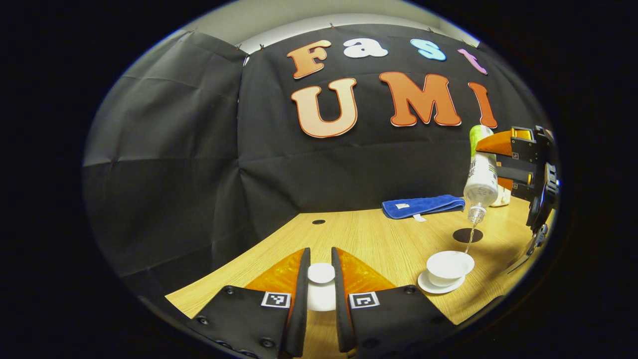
From the lens, the point at <233, 150> is about 67.7 centimeters away.
From the lens, the point at <279, 164> is about 73.4 centimeters away.
From the lens, the point at <221, 184> is about 59.5 centimeters away.
From the lens, the point at <377, 197> is about 68.6 centimeters away.
From the lens, the point at <340, 217> is about 66.4 centimeters away.
From the lens, the point at <289, 222> is about 66.4 centimeters away.
